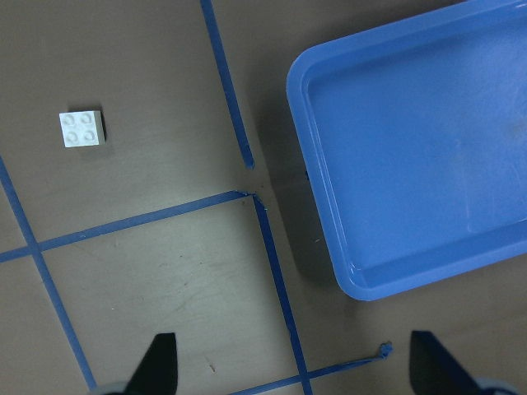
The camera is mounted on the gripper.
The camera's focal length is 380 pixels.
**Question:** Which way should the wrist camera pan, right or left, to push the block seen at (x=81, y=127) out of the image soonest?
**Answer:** right

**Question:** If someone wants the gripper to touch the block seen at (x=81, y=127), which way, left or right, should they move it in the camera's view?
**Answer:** left

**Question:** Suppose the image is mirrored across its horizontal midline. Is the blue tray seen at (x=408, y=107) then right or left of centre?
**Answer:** right

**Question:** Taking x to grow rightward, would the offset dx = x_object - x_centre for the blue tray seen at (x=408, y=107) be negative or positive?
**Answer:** positive

